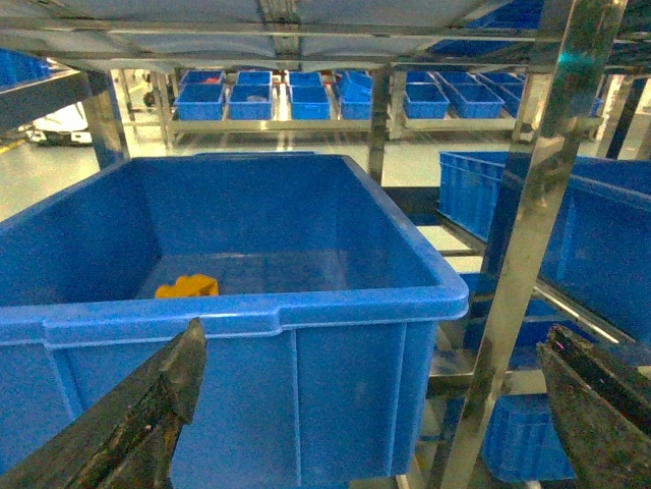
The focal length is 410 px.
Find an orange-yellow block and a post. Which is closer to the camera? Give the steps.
Orange-yellow block: pixel (185, 288), depth ≈ 53.1 cm
Post: pixel (529, 256), depth ≈ 36.5 cm
Comparison: 36.5 < 53.1
Closer to the camera: post
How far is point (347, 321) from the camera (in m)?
0.231
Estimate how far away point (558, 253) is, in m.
0.631
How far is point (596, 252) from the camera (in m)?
0.554
